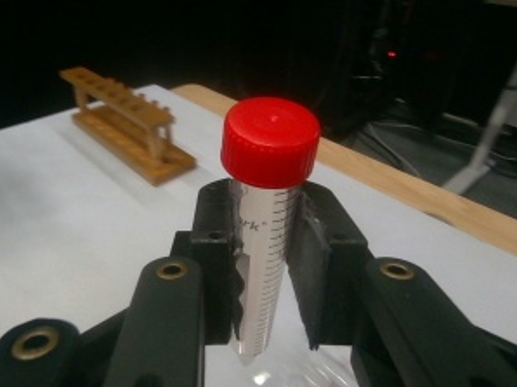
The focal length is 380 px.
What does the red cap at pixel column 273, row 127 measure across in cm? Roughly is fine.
Around 2 cm across.
